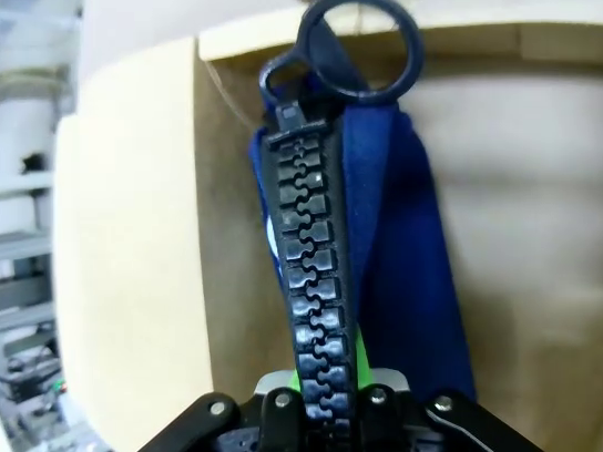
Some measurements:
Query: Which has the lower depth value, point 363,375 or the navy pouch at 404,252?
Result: Of point 363,375 and the navy pouch at 404,252, the shallower in depth is point 363,375.
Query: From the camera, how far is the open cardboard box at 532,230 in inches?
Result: The open cardboard box at 532,230 appears at a camera distance of 6.7 in.
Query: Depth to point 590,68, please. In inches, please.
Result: Relative to the camera, point 590,68 sits at a depth of 5.5 in.
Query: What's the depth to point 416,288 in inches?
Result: From the lens, point 416,288 is about 6.4 in away.
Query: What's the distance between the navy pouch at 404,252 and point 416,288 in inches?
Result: The segment joining the navy pouch at 404,252 and point 416,288 has a length of 0.7 in.
